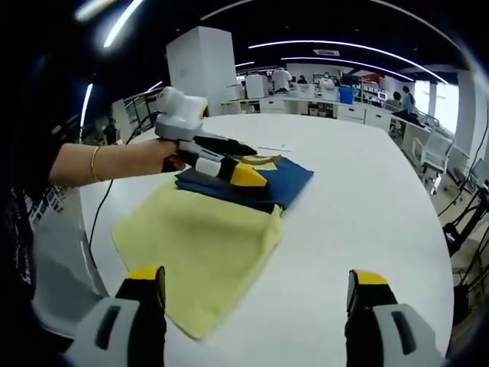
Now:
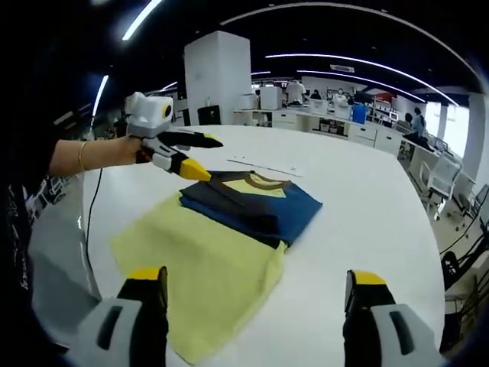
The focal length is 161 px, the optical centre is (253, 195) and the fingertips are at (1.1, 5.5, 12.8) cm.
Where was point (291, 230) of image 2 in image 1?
[285, 196]
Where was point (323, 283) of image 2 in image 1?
[322, 243]
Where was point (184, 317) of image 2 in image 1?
[186, 290]
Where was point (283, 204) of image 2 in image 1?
[274, 175]
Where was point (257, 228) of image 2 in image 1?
[251, 197]
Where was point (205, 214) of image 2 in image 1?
[202, 192]
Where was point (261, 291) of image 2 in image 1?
[260, 255]
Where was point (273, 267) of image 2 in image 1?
[272, 233]
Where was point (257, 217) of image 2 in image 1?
[251, 188]
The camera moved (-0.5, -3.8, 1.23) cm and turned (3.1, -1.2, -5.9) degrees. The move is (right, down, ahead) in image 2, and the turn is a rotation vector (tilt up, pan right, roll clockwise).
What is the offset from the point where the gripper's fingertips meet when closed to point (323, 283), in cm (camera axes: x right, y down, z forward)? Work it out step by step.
In image 1: (322, 243)
Lens distortion: too large to triangulate
Estimated depth ≈ 19.6 cm
Right of the camera ≈ 10.4 cm
Down from the camera ≈ 12.9 cm
Offset = (right, down, depth) - fingertips = (10.4, 12.9, 19.6) - (1.1, 5.5, 12.8) = (9.3, 7.4, 6.8) cm
Between the fingers? no
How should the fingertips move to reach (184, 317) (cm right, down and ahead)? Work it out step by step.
In image 1: (186, 290)
Lens distortion: too large to triangulate
Estimated depth ≈ 15.6 cm
Right of the camera ≈ -9.3 cm
Down from the camera ≈ 16.4 cm
Offset = (right, down, depth) - fingertips = (-9.3, 16.4, 15.6) - (1.1, 5.5, 12.8) = (-10.4, 10.9, 2.8) cm
Between the fingers? no
